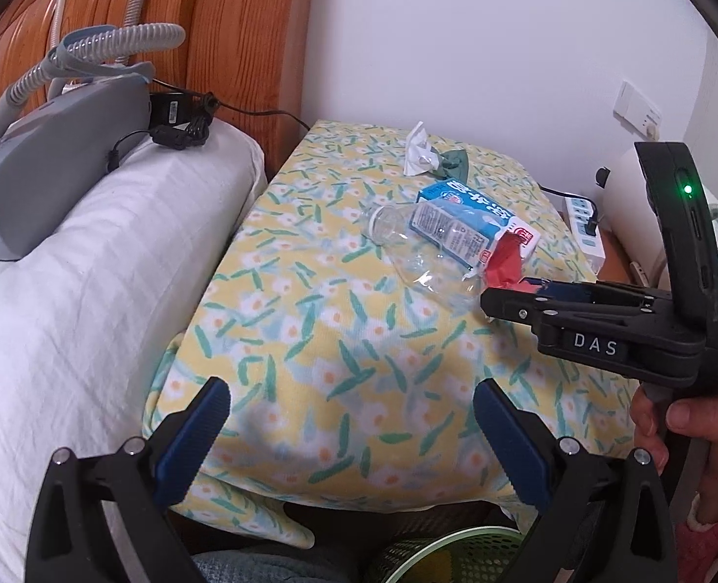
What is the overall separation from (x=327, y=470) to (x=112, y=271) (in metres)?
0.171

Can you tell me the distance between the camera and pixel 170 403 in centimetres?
13.4

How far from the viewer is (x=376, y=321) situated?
0.195 meters

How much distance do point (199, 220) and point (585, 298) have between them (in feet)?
0.971

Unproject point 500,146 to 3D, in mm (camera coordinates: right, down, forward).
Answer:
(280, -288, 501)

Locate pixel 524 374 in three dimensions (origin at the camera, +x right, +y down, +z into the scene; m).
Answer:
(0.116, 0.057, 0.182)

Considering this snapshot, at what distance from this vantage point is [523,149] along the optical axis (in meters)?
0.498

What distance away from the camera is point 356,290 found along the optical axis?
0.211 meters

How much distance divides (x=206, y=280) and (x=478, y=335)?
0.208m

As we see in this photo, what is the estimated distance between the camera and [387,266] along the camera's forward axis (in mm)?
232

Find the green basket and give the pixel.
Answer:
[445,577]

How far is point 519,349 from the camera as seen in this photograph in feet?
0.643

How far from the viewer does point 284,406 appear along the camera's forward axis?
14.7 centimetres

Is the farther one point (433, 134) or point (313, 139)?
point (433, 134)

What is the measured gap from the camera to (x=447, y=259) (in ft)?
0.823

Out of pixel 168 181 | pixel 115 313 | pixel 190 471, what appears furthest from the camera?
pixel 168 181

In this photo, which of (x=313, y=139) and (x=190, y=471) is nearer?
(x=190, y=471)

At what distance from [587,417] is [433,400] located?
130 millimetres
